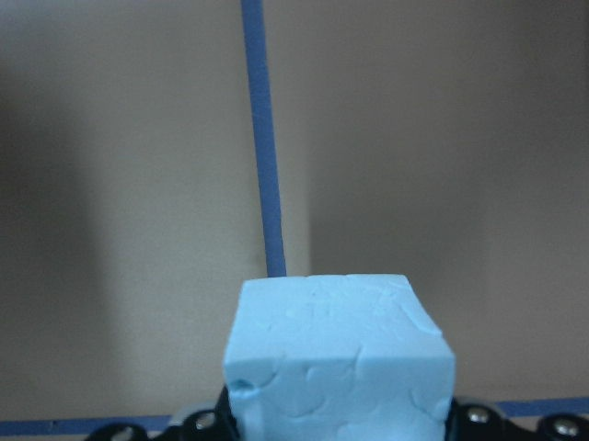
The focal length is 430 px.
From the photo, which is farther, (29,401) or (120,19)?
(29,401)

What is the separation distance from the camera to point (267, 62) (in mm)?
205

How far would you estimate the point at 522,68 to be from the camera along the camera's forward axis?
197 millimetres

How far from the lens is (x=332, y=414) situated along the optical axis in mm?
111

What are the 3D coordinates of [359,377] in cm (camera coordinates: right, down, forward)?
(1.6, 4.0, 10.9)

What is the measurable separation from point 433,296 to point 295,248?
0.075 meters

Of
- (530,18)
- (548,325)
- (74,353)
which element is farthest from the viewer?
(74,353)

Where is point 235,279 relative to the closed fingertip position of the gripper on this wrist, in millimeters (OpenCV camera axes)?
(-44, -27, 64)

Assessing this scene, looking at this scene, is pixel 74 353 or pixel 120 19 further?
pixel 74 353

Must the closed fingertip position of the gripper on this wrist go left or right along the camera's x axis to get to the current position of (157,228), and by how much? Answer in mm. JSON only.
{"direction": "left", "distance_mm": 84}

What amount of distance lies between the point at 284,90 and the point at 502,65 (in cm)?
10.1

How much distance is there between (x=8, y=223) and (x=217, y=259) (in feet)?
0.375

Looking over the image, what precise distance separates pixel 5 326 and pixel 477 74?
0.281m

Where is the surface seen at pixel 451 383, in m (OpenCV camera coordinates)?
(0.040, 0.042, 0.110)

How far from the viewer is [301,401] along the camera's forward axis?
111mm

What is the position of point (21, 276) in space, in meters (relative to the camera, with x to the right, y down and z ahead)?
(-0.150, 0.030, 0.233)

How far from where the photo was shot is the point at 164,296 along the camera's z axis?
0.751ft

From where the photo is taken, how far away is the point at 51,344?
0.238 m

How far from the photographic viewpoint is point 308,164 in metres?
0.212

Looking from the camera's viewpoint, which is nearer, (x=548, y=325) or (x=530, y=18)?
(x=530, y=18)

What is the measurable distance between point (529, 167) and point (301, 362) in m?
0.159

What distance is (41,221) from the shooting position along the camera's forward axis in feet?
0.743

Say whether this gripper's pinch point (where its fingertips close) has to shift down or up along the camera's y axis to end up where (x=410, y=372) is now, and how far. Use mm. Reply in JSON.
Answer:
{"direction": "up", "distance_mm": 19}

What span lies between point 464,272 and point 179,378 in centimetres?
16.2

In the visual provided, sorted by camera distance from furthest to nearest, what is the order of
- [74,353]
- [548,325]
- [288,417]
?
[74,353] → [548,325] → [288,417]

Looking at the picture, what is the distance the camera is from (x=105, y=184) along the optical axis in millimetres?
220

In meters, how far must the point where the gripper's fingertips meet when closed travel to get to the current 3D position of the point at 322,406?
0.051
